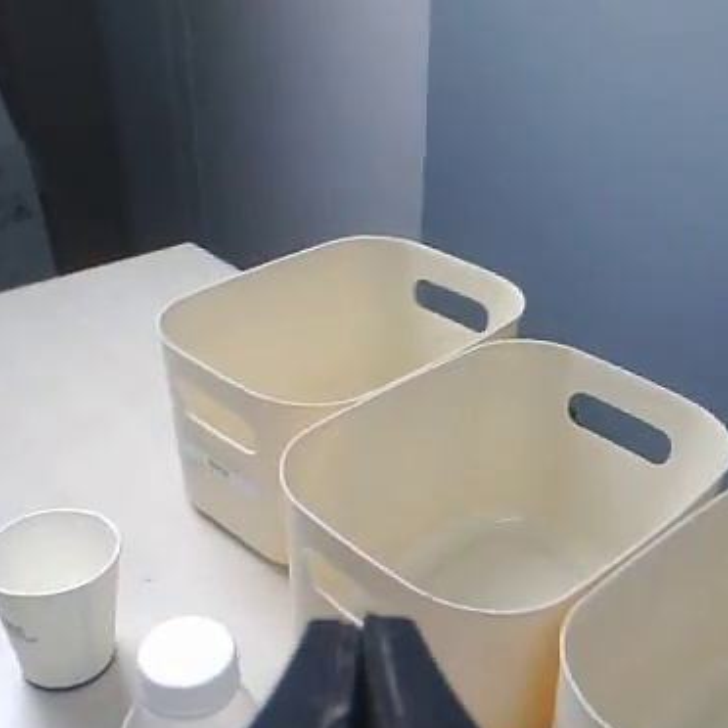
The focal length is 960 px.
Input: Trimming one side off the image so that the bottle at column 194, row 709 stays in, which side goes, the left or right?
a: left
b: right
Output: b
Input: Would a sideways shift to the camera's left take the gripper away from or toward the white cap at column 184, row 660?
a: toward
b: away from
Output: a
